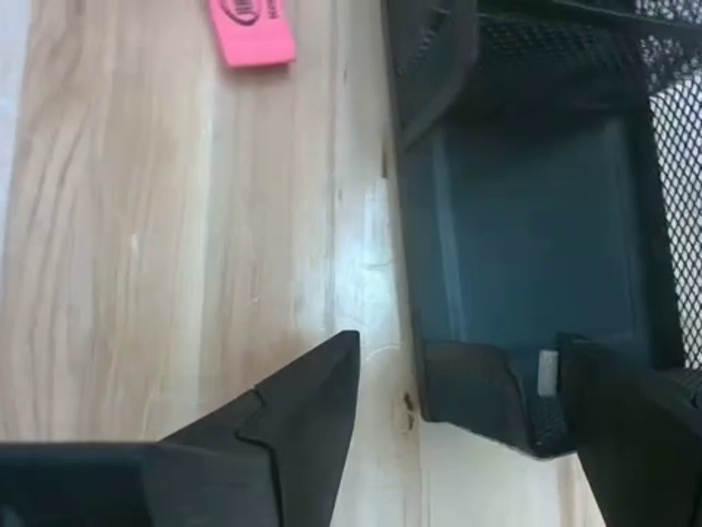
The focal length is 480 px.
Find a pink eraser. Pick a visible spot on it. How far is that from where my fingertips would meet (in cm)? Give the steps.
Where the fingertips would meet: pixel (460, 348), depth ≈ 10.9 cm
Pink eraser: pixel (252, 24), depth ≈ 13.4 cm
Forward = object depth - fingertip depth = 13.4 - 10.9 = 2.5 cm
Right of the fingertips ≈ -5.7 cm
Down from the fingertips ≈ -8.7 cm
Total distance = sqrt(forward^2 + right^2 + down^2) = sqrt(2.5^2 + (-5.7)^2 + (-8.7)^2) = 10.7 cm
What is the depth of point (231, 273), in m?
0.13
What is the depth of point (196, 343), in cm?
12.4
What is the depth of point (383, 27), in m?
0.15
